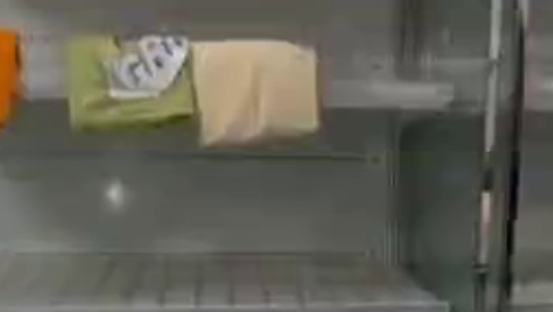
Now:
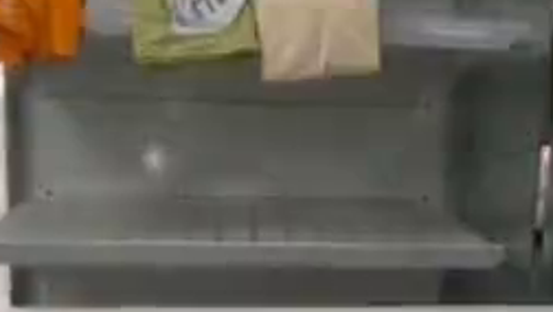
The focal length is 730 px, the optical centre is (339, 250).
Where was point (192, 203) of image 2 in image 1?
[136, 262]
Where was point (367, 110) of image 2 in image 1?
[313, 165]
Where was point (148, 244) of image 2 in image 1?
[86, 310]
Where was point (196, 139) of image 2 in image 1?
[140, 197]
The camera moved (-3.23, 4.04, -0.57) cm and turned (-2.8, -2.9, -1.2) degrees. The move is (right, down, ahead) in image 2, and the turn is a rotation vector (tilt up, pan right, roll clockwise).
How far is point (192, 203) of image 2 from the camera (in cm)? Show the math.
Match in image 1: (136, 262)
Lens distortion: small
Corrected for the turn = (136, 262) rotated by (2.8, 2.9, 1.2) degrees = (175, 223)
Disparity in y = 223 - 203 = 20 px
Pixels from centre = 223 - 250 = -27 px
Depth = (focal length × move down - pixels from centre × move ahead) / disparity = (730 × 4.04 - (-27) × (-0.57)) / 20 = (2949.2 - 15.39) / 20 = 2933.81 / 20 = 146.7 cm
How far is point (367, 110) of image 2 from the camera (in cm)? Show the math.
Match in image 1: (313, 165)
Lens distortion: small
Corrected for the turn = (313, 165) rotated by (2.8, 2.9, 1.2) degrees = (352, 129)
Disparity in y = 129 - 110 = 19 px
Pixels from centre = 129 - 250 = -121 px
Depth = (focal length × move down - pixels from centre × move ahead) / disparity = (730 × 4.04 - (-121) × (-0.57)) / 19 = (2949.2 - 68.97) / 19 = 2880.23 / 19 = 151.6 cm
